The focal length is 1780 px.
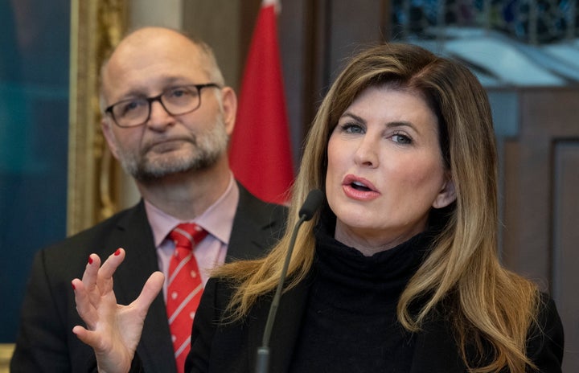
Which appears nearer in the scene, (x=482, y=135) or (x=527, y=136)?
(x=482, y=135)

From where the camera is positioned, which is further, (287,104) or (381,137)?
(287,104)

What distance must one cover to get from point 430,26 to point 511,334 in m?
2.98

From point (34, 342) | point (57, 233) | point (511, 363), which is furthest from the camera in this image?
point (57, 233)

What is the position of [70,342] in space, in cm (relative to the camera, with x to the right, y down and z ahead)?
(-58, 41, 474)

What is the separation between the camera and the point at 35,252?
19.4 feet

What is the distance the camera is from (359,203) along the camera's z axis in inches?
149

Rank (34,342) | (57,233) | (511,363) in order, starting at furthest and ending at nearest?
1. (57,233)
2. (34,342)
3. (511,363)

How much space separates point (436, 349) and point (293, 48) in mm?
3132

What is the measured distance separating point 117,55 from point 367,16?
1.58 m

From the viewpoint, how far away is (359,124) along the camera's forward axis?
395 centimetres

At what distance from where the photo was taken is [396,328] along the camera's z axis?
385 cm

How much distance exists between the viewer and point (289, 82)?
6.73 meters

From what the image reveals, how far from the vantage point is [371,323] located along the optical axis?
12.7 feet

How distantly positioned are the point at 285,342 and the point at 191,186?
54.0 inches

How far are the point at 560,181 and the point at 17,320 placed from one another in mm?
2005

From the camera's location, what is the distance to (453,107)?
3952 mm

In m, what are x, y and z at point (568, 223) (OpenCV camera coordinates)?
(1.00, 0.13, 6.39)

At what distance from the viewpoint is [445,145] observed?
399 centimetres

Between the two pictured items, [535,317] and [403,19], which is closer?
[535,317]

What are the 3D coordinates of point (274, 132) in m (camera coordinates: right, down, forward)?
(-0.05, -0.19, 6.20)

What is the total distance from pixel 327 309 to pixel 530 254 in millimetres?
2558

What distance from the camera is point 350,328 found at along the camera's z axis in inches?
152
